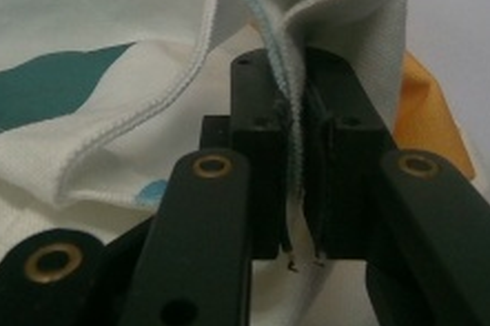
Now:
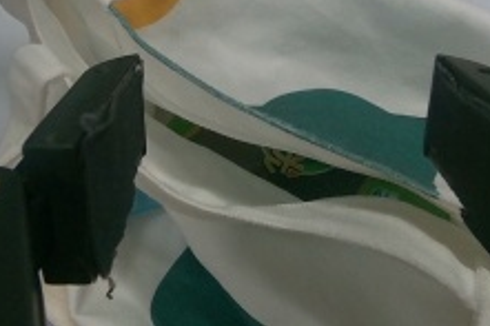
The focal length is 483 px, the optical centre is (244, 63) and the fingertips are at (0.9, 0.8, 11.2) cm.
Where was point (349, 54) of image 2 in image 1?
[54, 12]
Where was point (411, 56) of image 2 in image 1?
out of view
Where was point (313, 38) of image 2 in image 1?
[14, 9]
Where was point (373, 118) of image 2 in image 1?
[69, 66]
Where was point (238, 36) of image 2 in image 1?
out of view
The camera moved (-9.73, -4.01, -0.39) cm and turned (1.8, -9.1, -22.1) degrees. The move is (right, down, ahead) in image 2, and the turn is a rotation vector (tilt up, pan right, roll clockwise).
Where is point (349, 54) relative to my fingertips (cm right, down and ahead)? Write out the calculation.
In image 1: (54, 12)
Lens distortion: small
Corrected for the turn = (54, 12) rotated by (-1.8, 9.1, 22.1) degrees = (165, -21)
Parallax in x = 165 − 349 = -184 px
Pixels from centre = 165 − 244 = -79 px
Depth = (focal length × move right − pixels from centre × move ahead) ÷ parallax = (483 × (-9.73) − (-79) × (-0.39)) ÷ (-184) = (-4699.59 − 30.81) ÷ (-184) = -4730.4 ÷ (-184) = 25.7 cm
Right of the camera = (x − centre x) × depth ÷ focal length = (349 − 244) × 25.7 ÷ 483 = 5.6 cm
Down from the camera = (y − centre y) × depth ÷ focal length = (54 − 63) × 25.7 ÷ 483 = -0.5 cm
Offset = (right, down, depth) − fingertips = (5.6, -0.5, 25.7) − (0.9, 0.8, 11.2) = (4.7, -1.3, 14.5) cm
Would closing now pinch that exact spot? no
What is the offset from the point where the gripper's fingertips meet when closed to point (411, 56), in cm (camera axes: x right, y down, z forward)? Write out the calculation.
In image 1: out of view, so can't triangulate
Depth ≈ 24.5 cm
Right of the camera = (x − centre x) × depth ÷ focal length = (411 − 244) × 24.5 ÷ 483 = 8.5 cm
Down from the camera = (y − centre y) × depth ÷ focal length = (56 − 63) × 24.5 ÷ 483 = -0.4 cm
Offset = (right, down, depth) − fingertips = (8.5, -0.4, 24.5) − (0.9, 0.8, 11.2) = (7.6, -1.2, 13.3) cm
Would closing now pinch that exact spot? no
